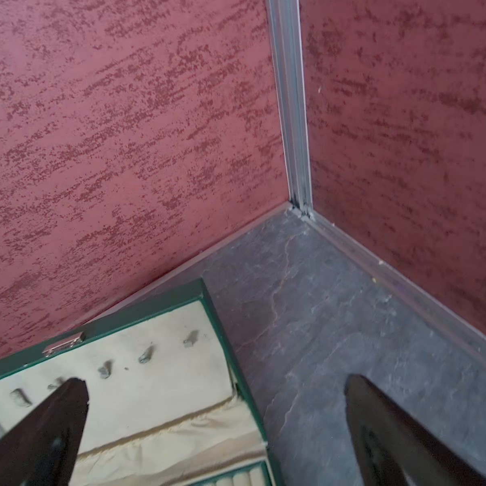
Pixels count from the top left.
Tell me the gap between the fingertips and the dark green hinged jewelry box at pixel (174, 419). Report lengths in inches. Format: JSON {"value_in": 8.0}
